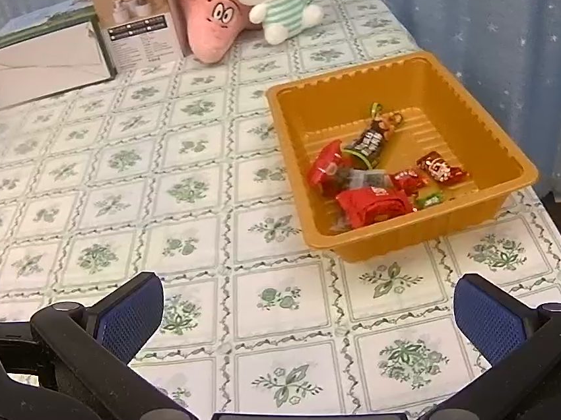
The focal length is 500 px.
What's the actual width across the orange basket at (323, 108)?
21.3 cm.
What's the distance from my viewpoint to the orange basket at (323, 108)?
60.8 cm.
